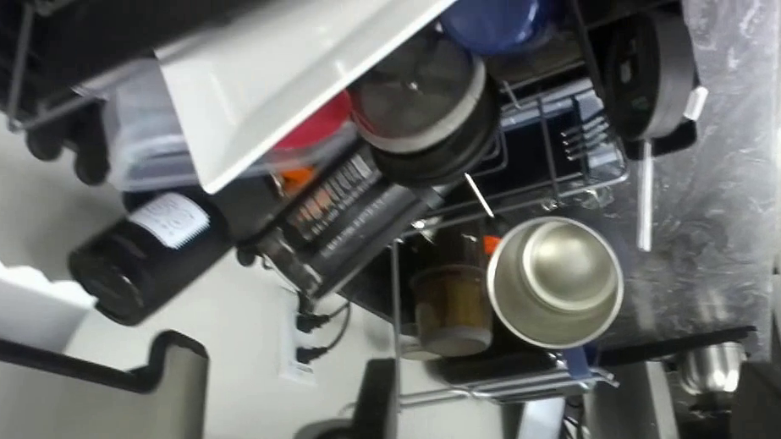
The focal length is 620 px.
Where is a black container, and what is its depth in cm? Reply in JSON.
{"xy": [136, 265], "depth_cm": 51.3}
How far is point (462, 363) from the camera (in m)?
1.132
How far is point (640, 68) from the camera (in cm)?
40.1
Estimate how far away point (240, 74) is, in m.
0.367
